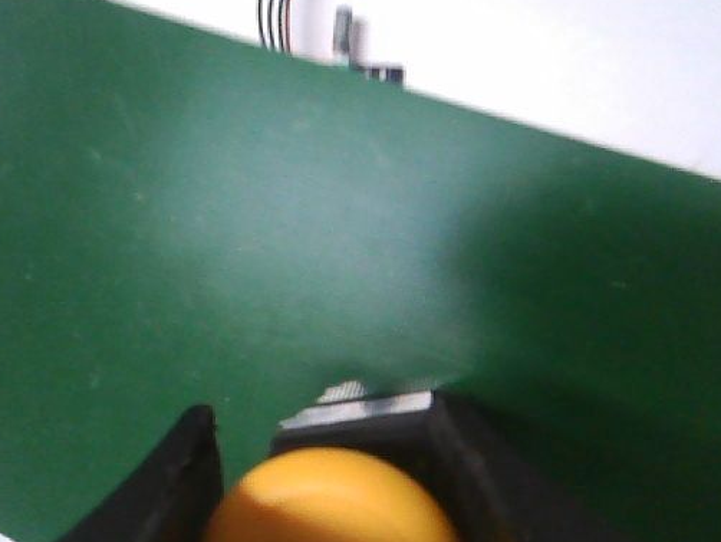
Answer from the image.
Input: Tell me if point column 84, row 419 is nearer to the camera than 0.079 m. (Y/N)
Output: N
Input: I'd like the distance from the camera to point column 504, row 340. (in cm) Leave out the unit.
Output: 15.9
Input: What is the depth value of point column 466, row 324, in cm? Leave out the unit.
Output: 16.1
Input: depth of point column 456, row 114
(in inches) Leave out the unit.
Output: 6.3
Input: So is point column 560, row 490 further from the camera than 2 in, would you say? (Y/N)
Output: Y
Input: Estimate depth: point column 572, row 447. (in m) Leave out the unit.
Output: 0.157
